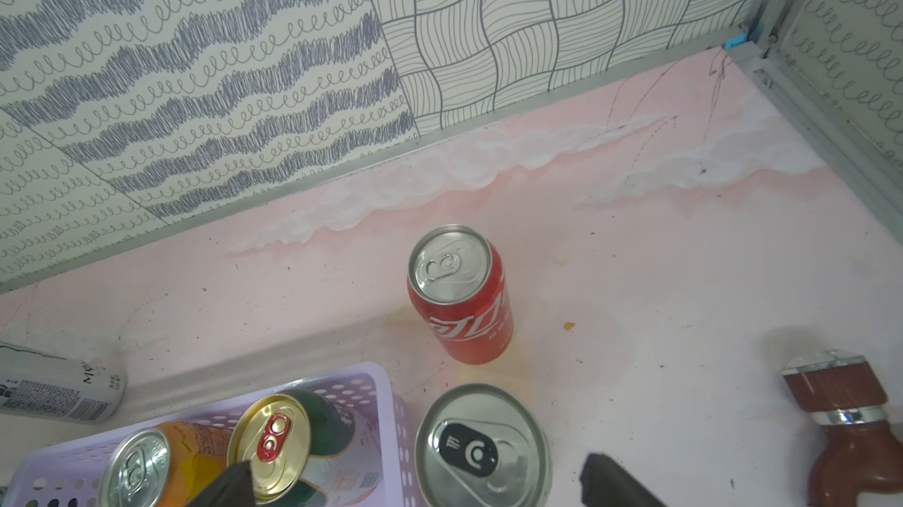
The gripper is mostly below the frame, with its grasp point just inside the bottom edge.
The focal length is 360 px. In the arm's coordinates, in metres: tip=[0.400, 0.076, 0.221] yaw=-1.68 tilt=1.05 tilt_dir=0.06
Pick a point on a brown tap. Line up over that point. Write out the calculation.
Brown tap: pixel (842, 401)
Where the gripper would land: (461, 490)
Error right in the picture: about 0.202 m
Error up in the picture: about 0.044 m
Picture right, in the arm's axes = (cos(yaw), sin(yaw)) = (cos(-1.68), sin(-1.68)) = (-0.109, -0.994)
Picture up, in the arm's axes = (-sin(yaw), cos(yaw)) = (0.994, -0.109)
Move = error right * picture right + error up * picture up = 0.202 * (-0.109, -0.994) + 0.044 * (0.994, -0.109) = (0.022, -0.206) m
New position = tip + move = (0.400, 0.076) + (0.022, -0.206) = (0.422, -0.130) m
Length of the move = sqrt(0.022^2 + (-0.206)^2) = 0.207 m
Already lined up (within 0.02 m)? 0.207 >= 0.02, so no
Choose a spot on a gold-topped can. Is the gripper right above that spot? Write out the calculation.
Gold-topped can: pixel (308, 443)
Where the gripper would land: (461, 490)
Error right in the picture: about -0.092 m
Error up in the picture: about 0.023 m
Picture right, in the arm's axes = (cos(yaw), sin(yaw)) = (cos(-1.68), sin(-1.68)) = (-0.109, -0.994)
Picture up, in the arm's axes = (-sin(yaw), cos(yaw)) = (0.994, -0.109)
Move = error right * picture right + error up * picture up = -0.092 * (-0.109, -0.994) + 0.023 * (0.994, -0.109) = (0.033, 0.089) m
New position = tip + move = (0.400, 0.076) + (0.033, 0.089) = (0.433, 0.165) m
Length of the move = sqrt(0.033^2 + 0.089^2) = 0.095 m
Lined up (within 0.02 m)? 0.095 >= 0.02, so no
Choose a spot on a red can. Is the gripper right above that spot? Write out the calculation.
Red can: pixel (458, 274)
Where the gripper would land: (461, 490)
Error right in the picture: about 0.000 m
Error up in the picture: about 0.111 m
Picture right, in the arm's axes = (cos(yaw), sin(yaw)) = (cos(-1.68), sin(-1.68)) = (-0.109, -0.994)
Picture up, in the arm's axes = (-sin(yaw), cos(yaw)) = (0.994, -0.109)
Move = error right * picture right + error up * picture up = 0.000 * (-0.109, -0.994) + 0.111 * (0.994, -0.109) = (0.110, -0.012) m
New position = tip + move = (0.400, 0.076) + (0.110, -0.012) = (0.510, 0.064) m
Length of the move = sqrt(0.110^2 + (-0.012)^2) = 0.111 m
Lined up (within 0.02 m)? 0.111 >= 0.02, so no
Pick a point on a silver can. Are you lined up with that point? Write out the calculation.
Silver can: pixel (80, 388)
Where the gripper would land: (461, 490)
Error right in the picture: about -0.412 m
Error up in the picture: about 0.093 m
Picture right, in the arm's axes = (cos(yaw), sin(yaw)) = (cos(-1.68), sin(-1.68)) = (-0.109, -0.994)
Picture up, in the arm's axes = (-sin(yaw), cos(yaw)) = (0.994, -0.109)
Move = error right * picture right + error up * picture up = -0.412 * (-0.109, -0.994) + 0.093 * (0.994, -0.109) = (0.137, 0.399) m
New position = tip + move = (0.400, 0.076) + (0.137, 0.399) = (0.537, 0.475) m
Length of the move = sqrt(0.137^2 + 0.399^2) = 0.422 m
Lined up (within 0.02 m)? 0.422 >= 0.02, so no
